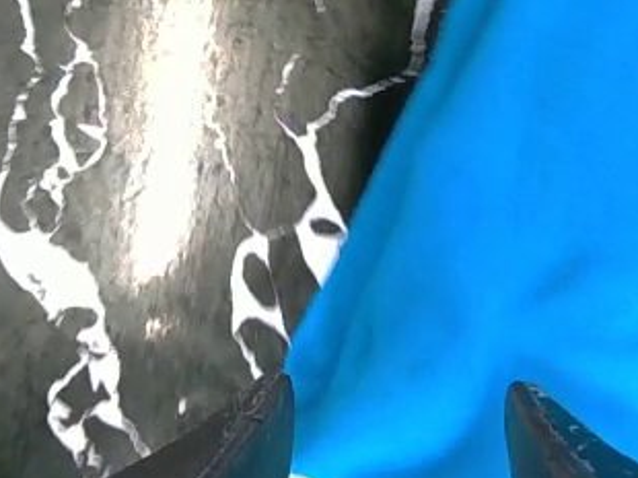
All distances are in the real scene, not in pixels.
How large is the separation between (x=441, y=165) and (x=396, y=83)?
0.068ft

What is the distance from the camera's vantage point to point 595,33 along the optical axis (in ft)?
0.478

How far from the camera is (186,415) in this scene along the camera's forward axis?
19.6 cm

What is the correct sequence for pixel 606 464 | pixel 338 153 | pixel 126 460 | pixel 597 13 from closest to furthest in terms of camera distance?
pixel 606 464
pixel 597 13
pixel 338 153
pixel 126 460

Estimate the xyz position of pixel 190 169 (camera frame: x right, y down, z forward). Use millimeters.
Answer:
(-27, -14, 177)

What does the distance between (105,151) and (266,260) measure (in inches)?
1.61

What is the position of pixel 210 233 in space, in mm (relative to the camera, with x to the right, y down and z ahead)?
(-23, -1, 181)

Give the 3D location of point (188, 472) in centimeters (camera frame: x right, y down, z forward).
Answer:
(-1.6, 2.8, 9.7)

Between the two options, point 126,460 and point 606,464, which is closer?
point 606,464

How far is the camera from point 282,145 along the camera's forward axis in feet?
0.570

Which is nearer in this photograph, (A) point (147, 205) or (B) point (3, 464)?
(A) point (147, 205)

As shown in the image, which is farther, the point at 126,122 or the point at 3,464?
the point at 3,464

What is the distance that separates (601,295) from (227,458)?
0.295 ft

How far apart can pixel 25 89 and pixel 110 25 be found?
2.3 centimetres

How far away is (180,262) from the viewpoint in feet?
0.604

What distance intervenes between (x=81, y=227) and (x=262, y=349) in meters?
0.048

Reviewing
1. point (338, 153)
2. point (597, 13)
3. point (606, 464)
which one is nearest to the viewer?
point (606, 464)

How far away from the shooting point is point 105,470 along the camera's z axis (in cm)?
20.3

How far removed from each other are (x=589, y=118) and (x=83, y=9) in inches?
4.03

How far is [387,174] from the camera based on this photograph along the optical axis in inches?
6.62

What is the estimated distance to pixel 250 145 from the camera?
174 millimetres

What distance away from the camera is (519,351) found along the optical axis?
164mm

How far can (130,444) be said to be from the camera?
7.87 inches
